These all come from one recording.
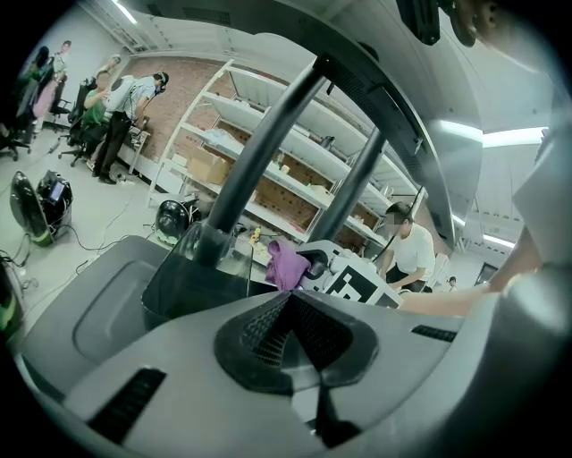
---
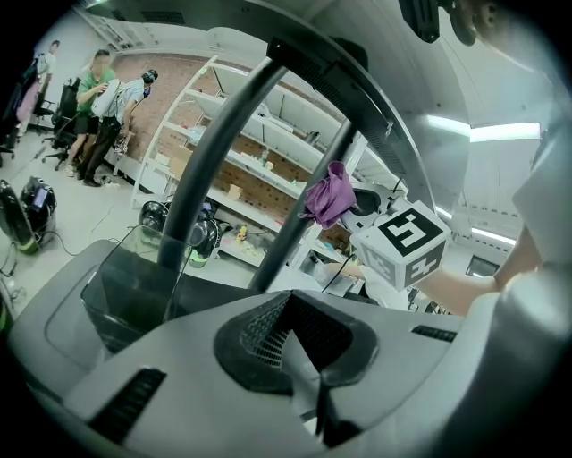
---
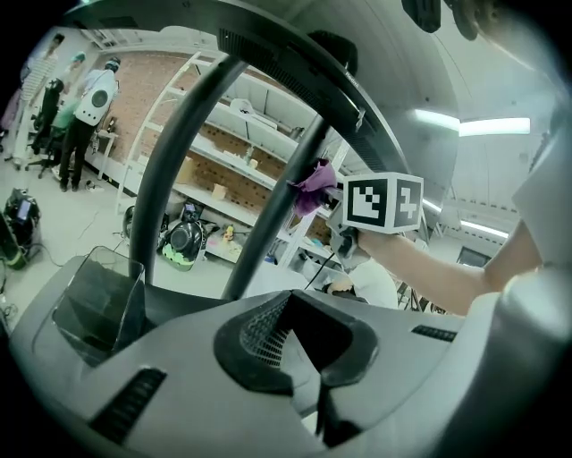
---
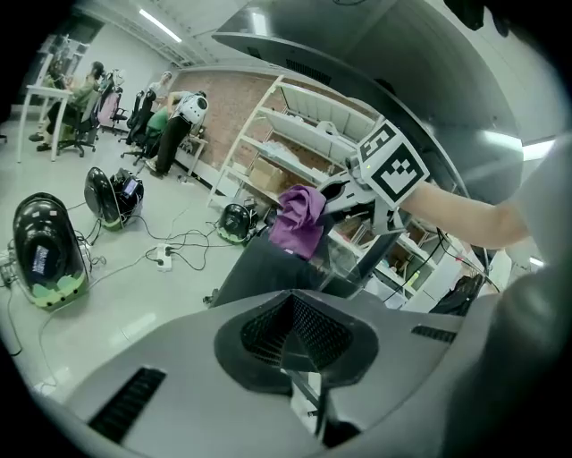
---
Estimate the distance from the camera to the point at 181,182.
It's 182.2 centimetres away.

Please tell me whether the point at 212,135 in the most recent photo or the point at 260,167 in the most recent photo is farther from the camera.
The point at 212,135 in the most recent photo is more distant.

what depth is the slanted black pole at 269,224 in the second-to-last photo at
The slanted black pole at 269,224 in the second-to-last photo sits about 25.2 centimetres away.

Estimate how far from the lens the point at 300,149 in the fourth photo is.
Estimated at 193.3 centimetres.

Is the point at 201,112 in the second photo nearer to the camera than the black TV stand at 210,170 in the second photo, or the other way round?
Looks like the black TV stand at 210,170 in the second photo.

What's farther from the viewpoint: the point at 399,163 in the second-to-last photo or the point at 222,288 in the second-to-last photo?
The point at 222,288 in the second-to-last photo is deeper.

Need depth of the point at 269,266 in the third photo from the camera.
Maybe 121.8 centimetres.

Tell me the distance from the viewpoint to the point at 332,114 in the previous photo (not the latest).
The camera is 15.5 centimetres from the point at 332,114 in the previous photo (not the latest).

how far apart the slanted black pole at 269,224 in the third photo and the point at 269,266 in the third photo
Estimated: 104.7 centimetres.

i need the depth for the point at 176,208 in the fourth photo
The depth is 121.4 centimetres.

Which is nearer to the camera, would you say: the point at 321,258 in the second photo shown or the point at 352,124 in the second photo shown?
Closer: the point at 352,124 in the second photo shown

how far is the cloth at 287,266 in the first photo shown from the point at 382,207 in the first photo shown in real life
~193.9 centimetres

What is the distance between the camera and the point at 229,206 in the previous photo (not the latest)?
132.0 centimetres from the camera.

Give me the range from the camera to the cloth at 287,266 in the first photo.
I'd estimate 22.4 centimetres.

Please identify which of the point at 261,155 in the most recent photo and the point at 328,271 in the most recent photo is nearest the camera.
The closer one is the point at 328,271 in the most recent photo.

